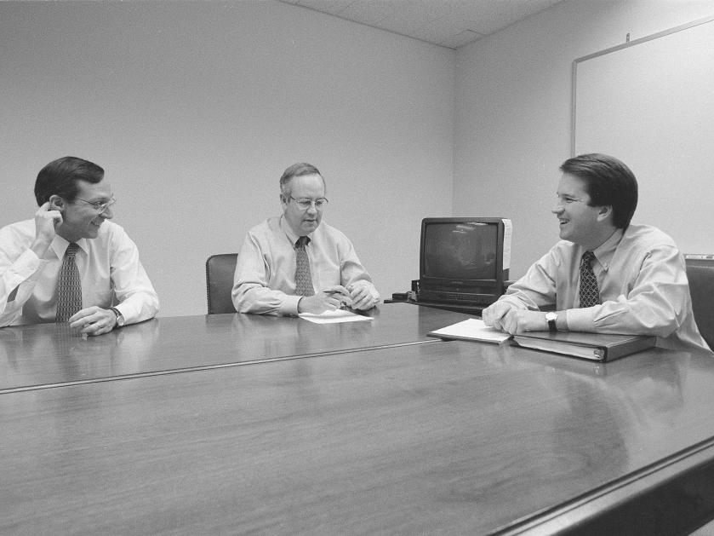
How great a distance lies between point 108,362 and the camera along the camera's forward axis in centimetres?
124

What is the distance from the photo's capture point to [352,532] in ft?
1.73

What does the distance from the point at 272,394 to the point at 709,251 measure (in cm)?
310

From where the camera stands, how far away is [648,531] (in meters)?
0.64

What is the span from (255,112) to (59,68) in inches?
50.3

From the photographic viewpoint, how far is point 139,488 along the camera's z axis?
61 cm

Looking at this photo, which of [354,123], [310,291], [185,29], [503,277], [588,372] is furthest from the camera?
[354,123]

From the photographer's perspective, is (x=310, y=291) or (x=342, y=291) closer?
(x=342, y=291)

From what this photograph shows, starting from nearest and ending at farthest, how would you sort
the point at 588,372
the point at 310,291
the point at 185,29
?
the point at 588,372 < the point at 310,291 < the point at 185,29

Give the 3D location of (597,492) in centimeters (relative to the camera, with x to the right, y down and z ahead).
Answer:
(29, 27, 62)

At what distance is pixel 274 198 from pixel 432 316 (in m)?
2.29

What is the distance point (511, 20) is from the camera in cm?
424

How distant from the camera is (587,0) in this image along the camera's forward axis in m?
3.73

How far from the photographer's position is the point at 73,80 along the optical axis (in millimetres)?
3265

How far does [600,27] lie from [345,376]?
3.60 meters

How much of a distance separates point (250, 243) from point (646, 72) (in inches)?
110

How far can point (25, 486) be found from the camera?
607 mm

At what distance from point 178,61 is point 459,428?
351 centimetres

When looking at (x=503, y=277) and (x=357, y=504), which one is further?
(x=503, y=277)

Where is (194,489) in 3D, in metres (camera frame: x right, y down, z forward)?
(-0.19, 0.26, 0.61)

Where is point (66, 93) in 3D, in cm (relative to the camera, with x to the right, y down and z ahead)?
(-181, -109, 325)

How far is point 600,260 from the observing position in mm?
1876

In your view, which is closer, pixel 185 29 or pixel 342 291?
pixel 342 291
